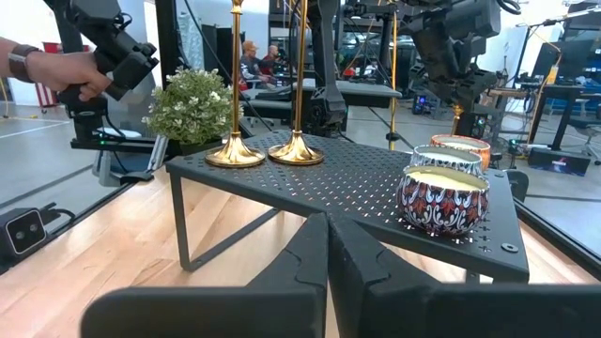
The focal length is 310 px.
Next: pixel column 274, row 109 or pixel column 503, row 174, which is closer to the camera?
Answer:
Pixel column 503, row 174.
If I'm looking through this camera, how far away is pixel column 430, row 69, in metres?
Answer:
0.56 m.
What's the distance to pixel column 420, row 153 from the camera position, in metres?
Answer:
0.28 m.
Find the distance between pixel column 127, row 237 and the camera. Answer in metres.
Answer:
0.43 m.
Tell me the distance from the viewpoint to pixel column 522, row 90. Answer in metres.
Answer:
3.71 m.
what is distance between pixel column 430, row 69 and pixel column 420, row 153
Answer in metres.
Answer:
0.35 m.
